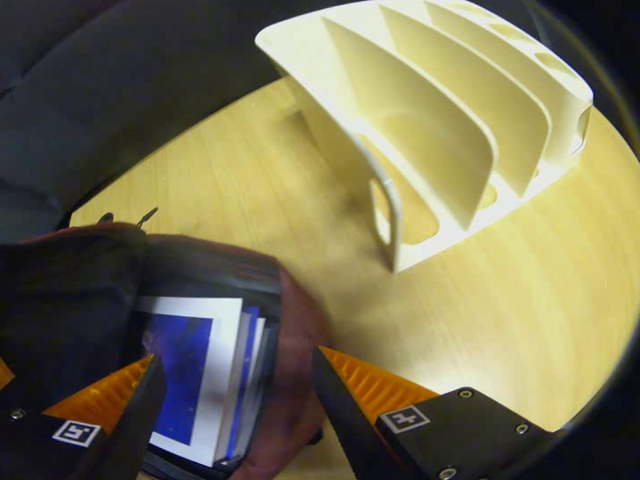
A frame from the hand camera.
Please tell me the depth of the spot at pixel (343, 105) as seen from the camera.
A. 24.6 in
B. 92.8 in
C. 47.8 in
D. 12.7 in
D. 12.7 in
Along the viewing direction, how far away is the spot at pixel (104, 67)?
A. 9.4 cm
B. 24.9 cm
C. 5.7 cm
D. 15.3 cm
B. 24.9 cm
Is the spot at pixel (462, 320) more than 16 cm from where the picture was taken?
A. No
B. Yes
B. Yes
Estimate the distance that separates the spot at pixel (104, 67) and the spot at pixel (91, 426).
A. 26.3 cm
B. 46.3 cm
B. 46.3 cm
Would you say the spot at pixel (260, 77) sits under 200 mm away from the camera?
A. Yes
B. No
B. No
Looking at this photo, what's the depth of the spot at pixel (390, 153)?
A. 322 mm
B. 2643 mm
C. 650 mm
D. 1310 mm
A. 322 mm
